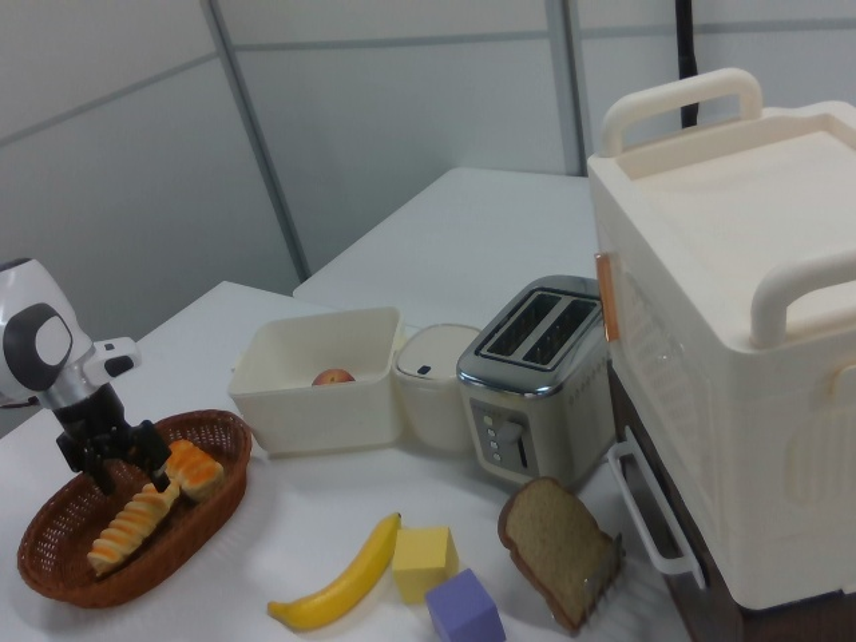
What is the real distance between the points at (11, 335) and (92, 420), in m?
0.186
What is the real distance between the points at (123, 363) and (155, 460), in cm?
13.4
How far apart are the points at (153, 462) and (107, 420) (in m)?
0.078
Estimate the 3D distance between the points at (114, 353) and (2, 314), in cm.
15.4
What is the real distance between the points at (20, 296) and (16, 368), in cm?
9.5
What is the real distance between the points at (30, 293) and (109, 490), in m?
0.325
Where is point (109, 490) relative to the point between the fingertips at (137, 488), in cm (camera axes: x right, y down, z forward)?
-4.2, 0.4, 1.0
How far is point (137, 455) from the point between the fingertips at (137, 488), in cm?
7.6
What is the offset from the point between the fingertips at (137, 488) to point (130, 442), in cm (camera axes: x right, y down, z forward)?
0.6, -7.0, -4.2
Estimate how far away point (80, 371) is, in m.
0.984
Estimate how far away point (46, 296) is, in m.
0.946
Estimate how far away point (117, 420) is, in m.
1.034
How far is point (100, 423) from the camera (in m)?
1.017
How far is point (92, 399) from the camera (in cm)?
101.2
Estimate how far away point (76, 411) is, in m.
0.999
